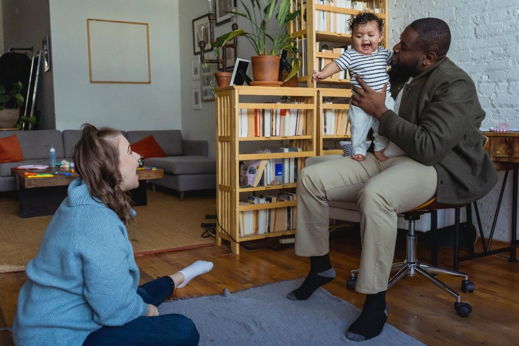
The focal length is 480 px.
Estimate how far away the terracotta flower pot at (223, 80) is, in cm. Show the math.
Endpoints: (214, 76), (231, 76)
Real size ≈ 12.0 cm
Apparent size = 231 − 214 = 17 px
Depth = focal length × real size / apparent size = 480 × 12.0 / 17 = 338.8 cm
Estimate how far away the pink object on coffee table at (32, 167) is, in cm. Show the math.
Endpoints: (16, 166), (48, 167)
Real size ≈ 31.2 cm
Apparent size = √((48 − 16)² + (167 − 166)²) = 32 px
Depth = focal length × real size / apparent size = 480 × 31.2 / 32 = 468.0 cm
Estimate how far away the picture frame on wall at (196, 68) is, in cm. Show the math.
Endpoints: (195, 57), (195, 80)
Real size ≈ 31.8 cm
Apparent size = 80 − 57 = 23 px
Depth = focal length × real size / apparent size = 480 × 31.8 / 23 = 663.7 cm
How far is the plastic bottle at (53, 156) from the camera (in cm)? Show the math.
Endpoints: (53, 146), (53, 167)
Real size ≈ 22.0 cm
Apparent size = 167 − 146 = 21 px
Depth = focal length × real size / apparent size = 480 × 22.0 / 21 = 502.9 cm
